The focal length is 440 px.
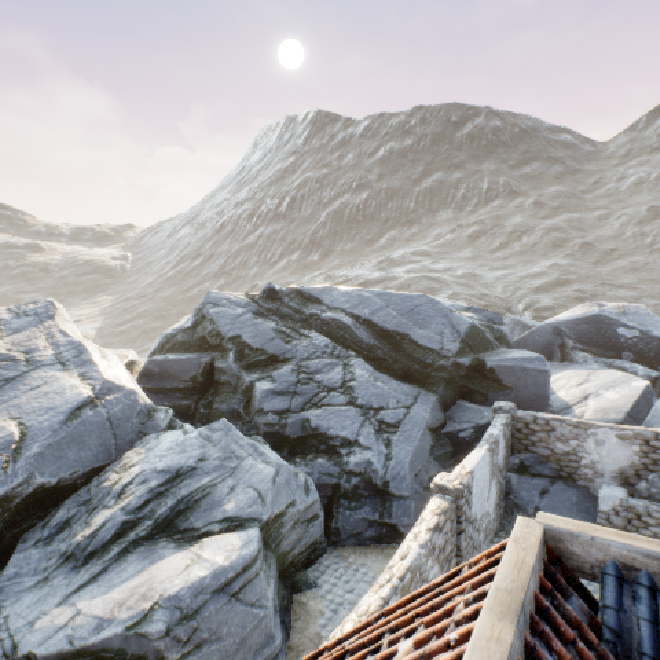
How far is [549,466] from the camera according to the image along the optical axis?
14265mm

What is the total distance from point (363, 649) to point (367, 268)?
187ft

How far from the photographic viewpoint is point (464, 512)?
9.58 metres

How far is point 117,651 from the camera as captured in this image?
765cm

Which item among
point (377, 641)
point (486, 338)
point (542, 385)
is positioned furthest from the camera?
point (486, 338)

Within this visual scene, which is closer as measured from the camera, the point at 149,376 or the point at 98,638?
the point at 98,638

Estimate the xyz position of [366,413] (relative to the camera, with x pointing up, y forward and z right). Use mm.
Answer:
(-2767, 14571, 1213)

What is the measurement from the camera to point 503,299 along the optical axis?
43.2 m

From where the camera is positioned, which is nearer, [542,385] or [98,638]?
[98,638]

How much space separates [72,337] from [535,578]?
1638cm

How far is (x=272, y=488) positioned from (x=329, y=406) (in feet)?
14.1

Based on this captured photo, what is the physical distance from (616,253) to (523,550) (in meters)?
60.2

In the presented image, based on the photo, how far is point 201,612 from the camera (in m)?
8.22

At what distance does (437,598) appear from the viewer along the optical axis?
3366 mm

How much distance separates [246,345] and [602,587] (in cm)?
1522

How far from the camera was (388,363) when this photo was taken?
17.6 m

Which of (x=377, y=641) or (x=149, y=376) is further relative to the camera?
(x=149, y=376)

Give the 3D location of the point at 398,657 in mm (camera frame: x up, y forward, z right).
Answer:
(-2298, 3079, 478)

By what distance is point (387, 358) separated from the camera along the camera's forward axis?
17615 millimetres

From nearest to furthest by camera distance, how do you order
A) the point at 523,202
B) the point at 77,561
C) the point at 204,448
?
1. the point at 77,561
2. the point at 204,448
3. the point at 523,202

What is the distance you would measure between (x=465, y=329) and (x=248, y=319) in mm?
9078

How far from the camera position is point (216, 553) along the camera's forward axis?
9154 millimetres

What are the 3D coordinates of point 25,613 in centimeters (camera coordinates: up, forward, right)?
(-561, 867, -601)
